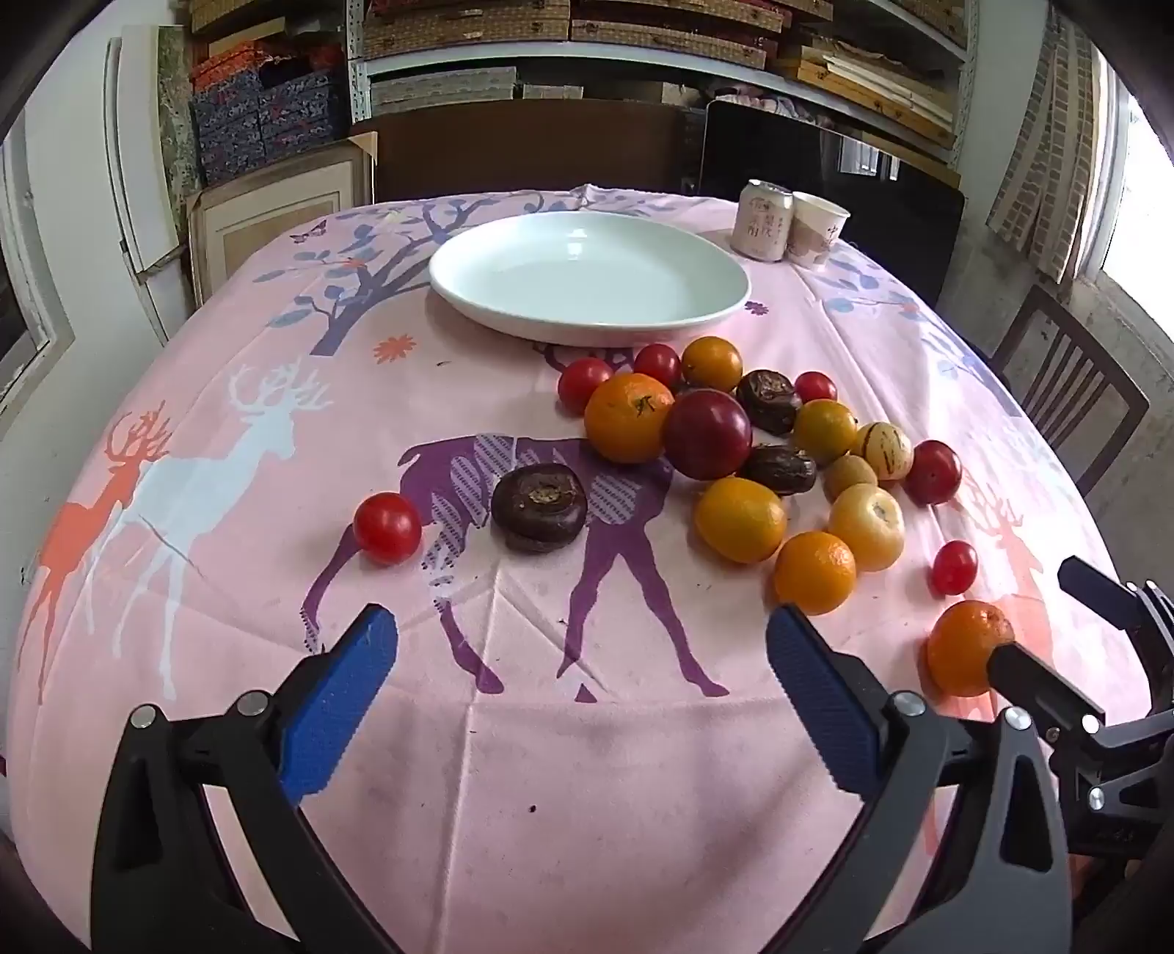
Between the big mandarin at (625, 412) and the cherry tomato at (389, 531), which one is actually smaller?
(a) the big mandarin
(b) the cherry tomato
b
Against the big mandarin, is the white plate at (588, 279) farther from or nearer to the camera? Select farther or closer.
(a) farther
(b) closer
a
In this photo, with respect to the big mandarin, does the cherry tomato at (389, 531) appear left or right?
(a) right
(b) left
b
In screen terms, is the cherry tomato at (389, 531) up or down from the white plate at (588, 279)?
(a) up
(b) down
b
